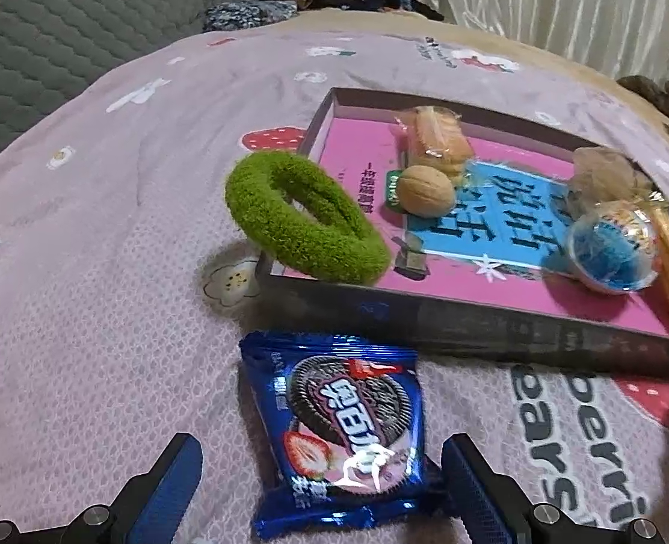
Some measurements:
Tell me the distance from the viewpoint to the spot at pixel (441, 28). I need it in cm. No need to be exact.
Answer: 98cm
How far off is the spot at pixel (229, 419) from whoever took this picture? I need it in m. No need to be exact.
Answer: 0.12m
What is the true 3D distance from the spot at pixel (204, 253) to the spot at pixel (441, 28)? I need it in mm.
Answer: 1187mm
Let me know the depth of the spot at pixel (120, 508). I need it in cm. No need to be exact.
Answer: 6cm
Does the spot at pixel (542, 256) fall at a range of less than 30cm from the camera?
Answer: yes
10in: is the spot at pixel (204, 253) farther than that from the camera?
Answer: no
